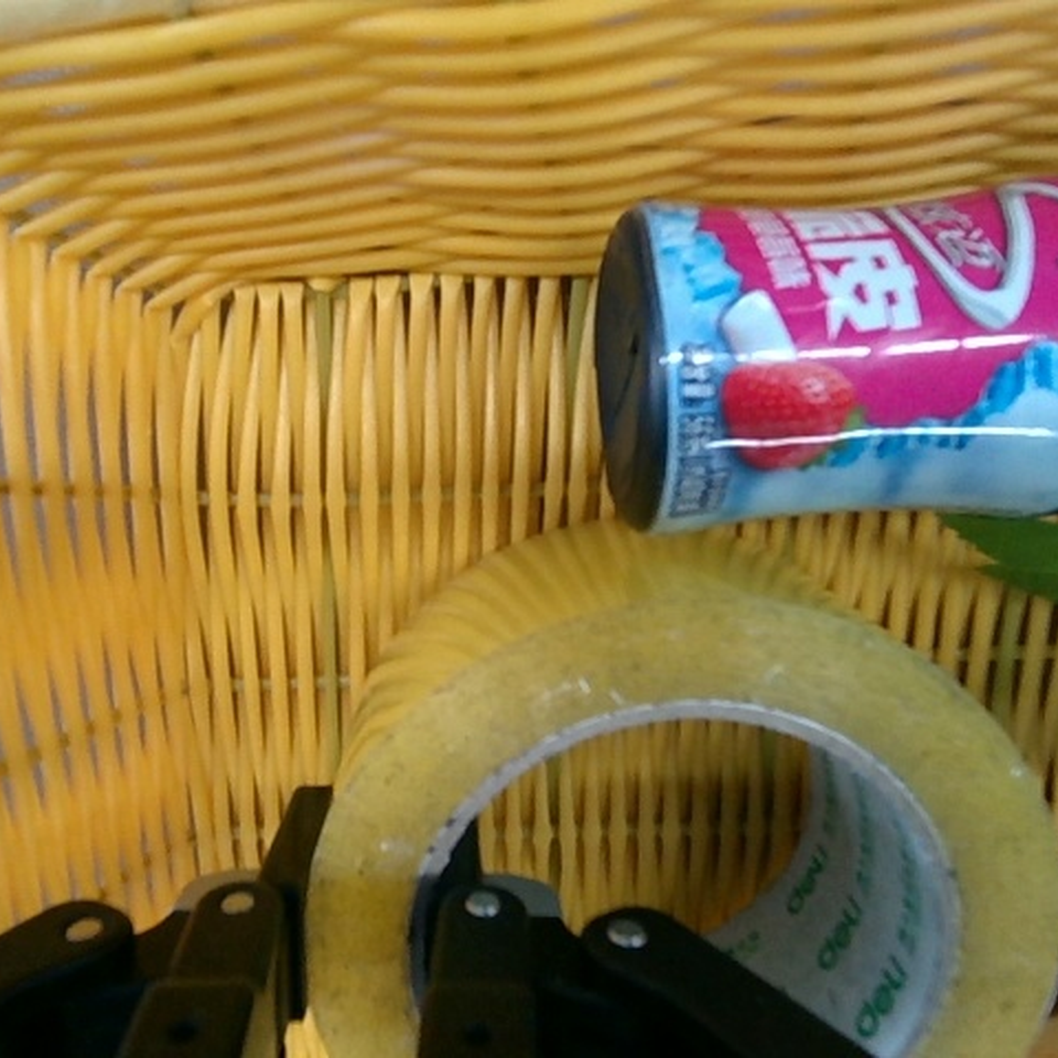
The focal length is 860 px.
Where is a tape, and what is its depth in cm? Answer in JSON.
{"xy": [463, 704], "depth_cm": 11.3}
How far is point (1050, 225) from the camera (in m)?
0.107
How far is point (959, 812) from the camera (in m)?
0.115
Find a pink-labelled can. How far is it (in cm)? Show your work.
Position in the image: (880, 353)
Endpoints: (867, 211), (878, 508)
Size in the image = √((878 − 867)² + (508 − 211)²) = 297 px
True size ≈ 4.0 cm
Depth = focal length × true size / size in the image = 860 × 4.0 / 297 = 11.6 cm
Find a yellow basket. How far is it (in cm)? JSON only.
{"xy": [65, 552], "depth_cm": 14.2}
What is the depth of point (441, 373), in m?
0.155
